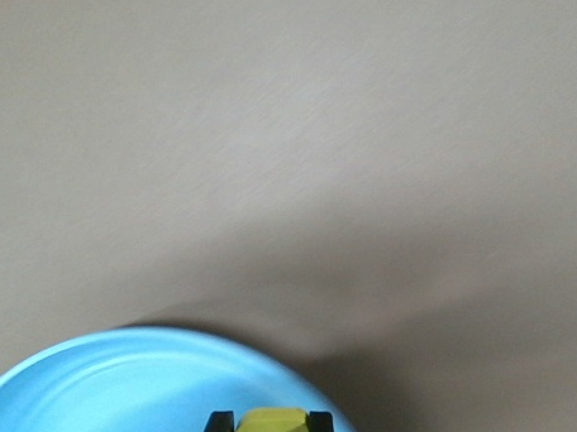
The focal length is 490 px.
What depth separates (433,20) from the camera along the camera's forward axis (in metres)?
0.205

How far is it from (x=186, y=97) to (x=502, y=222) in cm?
14.5

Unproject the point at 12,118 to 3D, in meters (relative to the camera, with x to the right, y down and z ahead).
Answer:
(-0.120, -0.042, 0.217)

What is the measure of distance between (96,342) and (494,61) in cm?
20.0

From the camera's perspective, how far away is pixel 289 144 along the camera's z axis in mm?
211

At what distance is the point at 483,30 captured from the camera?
20.4cm

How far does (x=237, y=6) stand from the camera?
20.9cm

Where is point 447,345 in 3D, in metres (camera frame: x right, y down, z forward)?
(0.070, 0.057, 0.211)

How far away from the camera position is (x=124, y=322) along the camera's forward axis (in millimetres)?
219

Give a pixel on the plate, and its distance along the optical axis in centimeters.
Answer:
(70, 426), 21.5 centimeters

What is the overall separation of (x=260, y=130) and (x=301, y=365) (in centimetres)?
10.5

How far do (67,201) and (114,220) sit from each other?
0.022 metres

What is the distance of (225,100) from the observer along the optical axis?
0.694 ft

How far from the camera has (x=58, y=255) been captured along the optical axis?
0.219 meters

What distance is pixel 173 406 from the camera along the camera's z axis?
0.699ft
